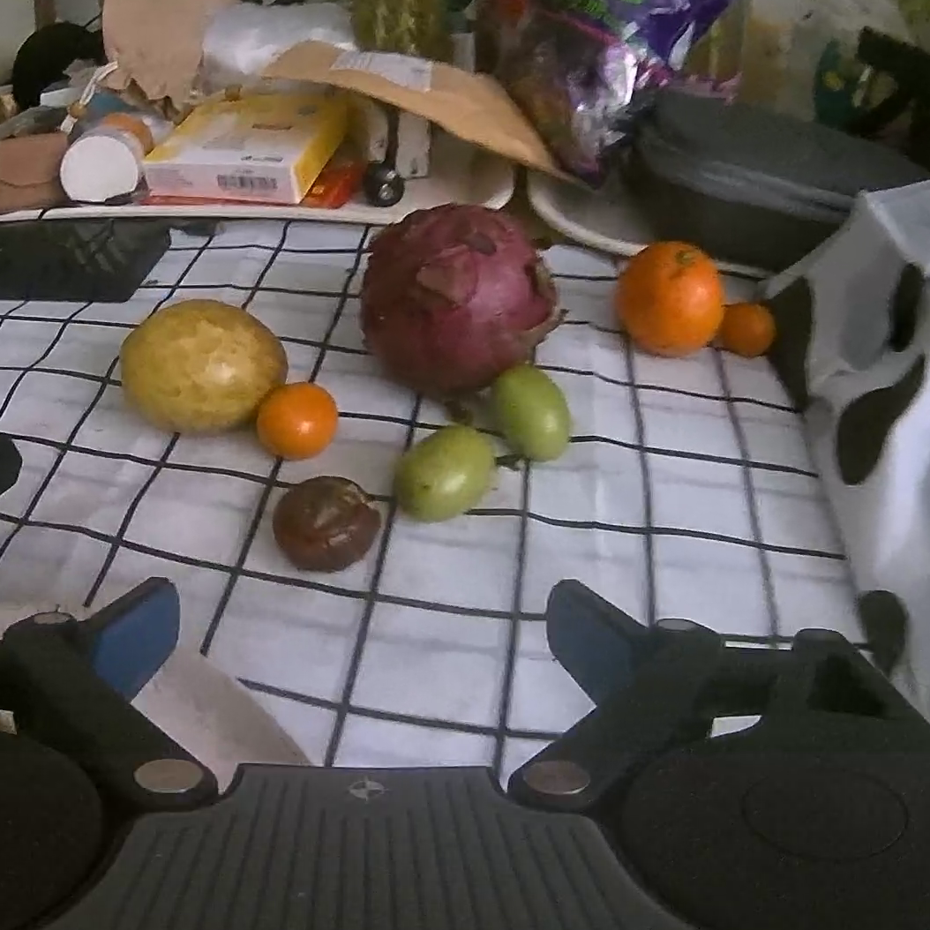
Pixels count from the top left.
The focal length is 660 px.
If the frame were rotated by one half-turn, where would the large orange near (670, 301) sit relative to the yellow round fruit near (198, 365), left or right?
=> left
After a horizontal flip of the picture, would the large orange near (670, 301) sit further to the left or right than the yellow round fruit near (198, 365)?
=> left
